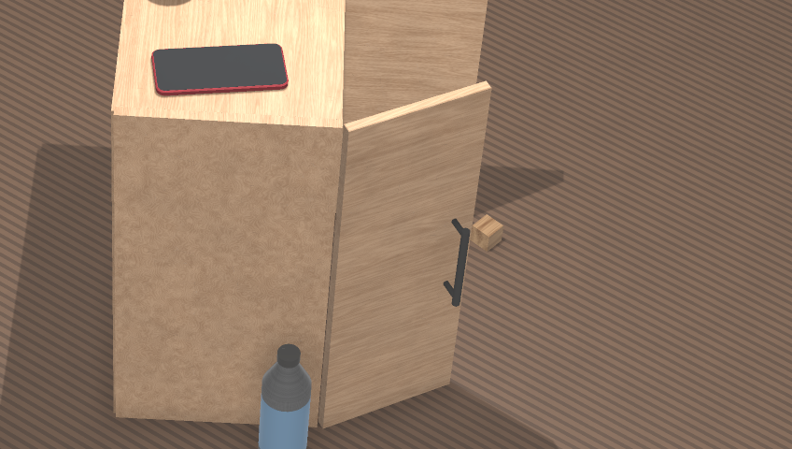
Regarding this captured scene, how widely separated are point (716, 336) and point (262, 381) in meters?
0.701

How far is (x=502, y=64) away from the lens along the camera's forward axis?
3880 mm

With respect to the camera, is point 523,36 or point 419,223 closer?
point 419,223

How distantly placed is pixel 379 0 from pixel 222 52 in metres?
0.384

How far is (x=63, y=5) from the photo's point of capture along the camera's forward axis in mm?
3896

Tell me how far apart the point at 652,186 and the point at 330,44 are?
2.744 feet

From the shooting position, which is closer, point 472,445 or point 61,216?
point 472,445

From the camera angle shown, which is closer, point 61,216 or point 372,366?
point 372,366

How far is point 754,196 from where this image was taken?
3.718 meters

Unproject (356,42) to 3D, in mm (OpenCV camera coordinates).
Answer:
(-54, -249, 3381)

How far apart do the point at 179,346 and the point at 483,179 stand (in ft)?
2.193

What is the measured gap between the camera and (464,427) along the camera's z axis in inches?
132.42

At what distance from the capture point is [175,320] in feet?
10.460

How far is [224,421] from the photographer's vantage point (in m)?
3.336

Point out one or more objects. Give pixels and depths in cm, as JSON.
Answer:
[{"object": "phone", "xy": [219, 69], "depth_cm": 298.3}, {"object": "bottle", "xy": [285, 402], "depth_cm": 319.3}]

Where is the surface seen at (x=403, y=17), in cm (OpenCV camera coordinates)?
(1.1, -28.0, 334.6)

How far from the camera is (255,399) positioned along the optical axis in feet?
10.836

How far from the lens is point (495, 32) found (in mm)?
3931
